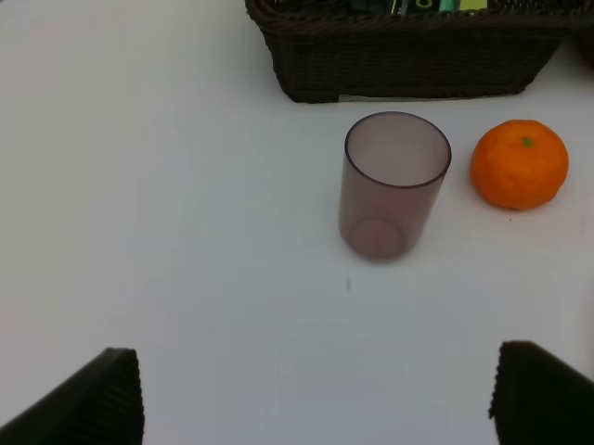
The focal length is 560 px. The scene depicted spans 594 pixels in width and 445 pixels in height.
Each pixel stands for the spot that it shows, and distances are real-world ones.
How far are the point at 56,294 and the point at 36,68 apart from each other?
0.848 feet

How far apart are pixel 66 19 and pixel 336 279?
1.358 feet

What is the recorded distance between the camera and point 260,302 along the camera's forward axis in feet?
1.35

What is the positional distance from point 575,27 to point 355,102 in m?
0.19

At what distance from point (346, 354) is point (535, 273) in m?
0.16

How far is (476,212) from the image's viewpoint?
1.500 feet

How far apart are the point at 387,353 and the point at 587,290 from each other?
15.8 centimetres

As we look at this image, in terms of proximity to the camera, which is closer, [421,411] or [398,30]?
[421,411]

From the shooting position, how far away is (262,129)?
51.0 cm

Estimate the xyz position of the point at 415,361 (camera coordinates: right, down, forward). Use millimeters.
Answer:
(82, 96, 386)

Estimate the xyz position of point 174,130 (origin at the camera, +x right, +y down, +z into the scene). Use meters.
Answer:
(-0.109, -0.081, 0.509)

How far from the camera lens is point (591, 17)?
17.33 inches

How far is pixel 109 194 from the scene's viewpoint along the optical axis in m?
0.47

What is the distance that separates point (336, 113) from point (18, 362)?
328mm

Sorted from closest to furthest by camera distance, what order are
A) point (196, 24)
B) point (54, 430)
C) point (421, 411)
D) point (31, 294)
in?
1. point (54, 430)
2. point (421, 411)
3. point (31, 294)
4. point (196, 24)

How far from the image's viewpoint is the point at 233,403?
0.37 metres

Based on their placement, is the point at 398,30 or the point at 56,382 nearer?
the point at 56,382

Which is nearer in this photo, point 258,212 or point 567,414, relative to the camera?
point 567,414

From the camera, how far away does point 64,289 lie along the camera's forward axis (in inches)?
16.48

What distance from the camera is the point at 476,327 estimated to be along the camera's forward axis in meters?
0.40

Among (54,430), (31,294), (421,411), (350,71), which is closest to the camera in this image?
(54,430)

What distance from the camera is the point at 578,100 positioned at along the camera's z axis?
52.8cm

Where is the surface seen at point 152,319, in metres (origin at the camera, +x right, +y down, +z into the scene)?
(-0.102, 0.071, 0.405)
